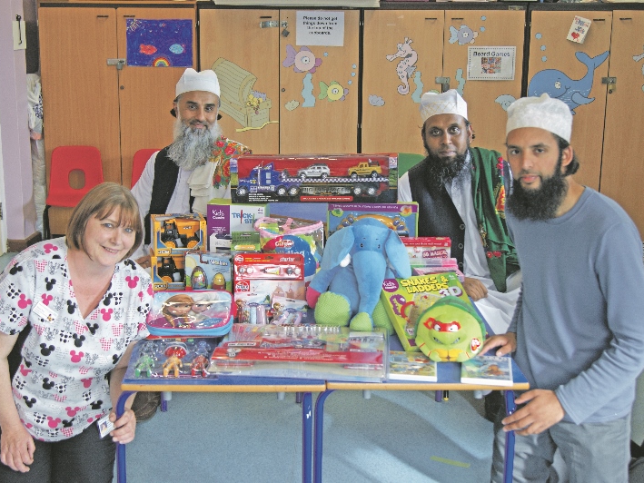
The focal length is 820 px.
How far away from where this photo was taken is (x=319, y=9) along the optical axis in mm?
6145

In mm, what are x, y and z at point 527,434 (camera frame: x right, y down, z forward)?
(572, 538, 2289)

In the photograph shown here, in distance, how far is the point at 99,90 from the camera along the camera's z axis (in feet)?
20.5

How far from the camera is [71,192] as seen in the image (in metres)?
6.16

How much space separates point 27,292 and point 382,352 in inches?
40.6

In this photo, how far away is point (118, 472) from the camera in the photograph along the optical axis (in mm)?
2482

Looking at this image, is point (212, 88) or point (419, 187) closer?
point (419, 187)

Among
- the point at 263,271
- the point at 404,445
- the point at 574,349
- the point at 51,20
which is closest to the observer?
the point at 574,349

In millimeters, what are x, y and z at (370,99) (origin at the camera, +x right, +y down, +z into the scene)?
(369, -1089, 6282)

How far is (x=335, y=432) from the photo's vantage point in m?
3.49

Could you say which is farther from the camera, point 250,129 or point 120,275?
point 250,129

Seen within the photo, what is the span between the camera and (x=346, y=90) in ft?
20.6

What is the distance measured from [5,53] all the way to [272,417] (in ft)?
12.2

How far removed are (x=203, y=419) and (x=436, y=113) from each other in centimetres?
174

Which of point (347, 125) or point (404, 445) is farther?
point (347, 125)

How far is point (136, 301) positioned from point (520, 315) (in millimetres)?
1166

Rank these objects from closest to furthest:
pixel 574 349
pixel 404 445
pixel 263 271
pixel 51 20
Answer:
pixel 574 349 → pixel 263 271 → pixel 404 445 → pixel 51 20

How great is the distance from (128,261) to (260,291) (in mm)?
530

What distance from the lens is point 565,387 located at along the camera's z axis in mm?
2245

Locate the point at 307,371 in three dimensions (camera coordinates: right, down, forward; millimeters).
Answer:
(-42, 375, 2357)

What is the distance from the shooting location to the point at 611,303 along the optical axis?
2.15m

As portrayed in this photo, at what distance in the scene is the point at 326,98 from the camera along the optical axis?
248 inches

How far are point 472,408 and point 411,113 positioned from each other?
10.2 ft
